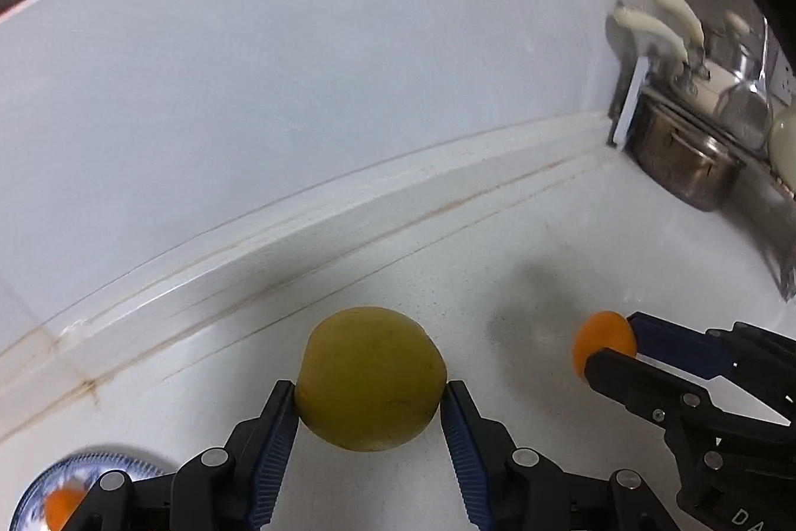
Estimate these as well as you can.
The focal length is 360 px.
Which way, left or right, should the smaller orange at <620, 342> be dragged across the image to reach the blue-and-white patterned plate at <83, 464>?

Left

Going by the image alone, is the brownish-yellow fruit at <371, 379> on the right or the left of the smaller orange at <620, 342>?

Left

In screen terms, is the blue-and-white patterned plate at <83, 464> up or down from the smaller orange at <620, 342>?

Down

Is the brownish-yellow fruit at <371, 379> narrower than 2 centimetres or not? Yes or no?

No

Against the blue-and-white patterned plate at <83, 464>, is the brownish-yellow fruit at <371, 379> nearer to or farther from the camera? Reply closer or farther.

Closer

